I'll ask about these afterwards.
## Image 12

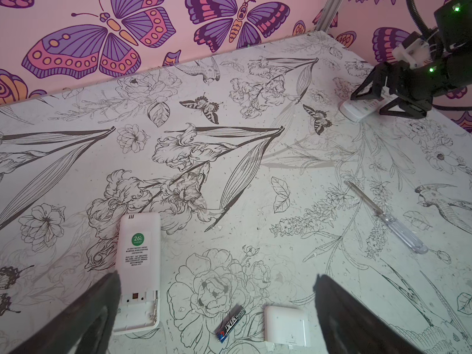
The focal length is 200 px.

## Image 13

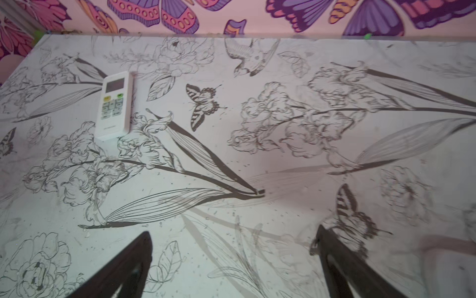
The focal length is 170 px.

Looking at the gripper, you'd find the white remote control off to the left in this shot.
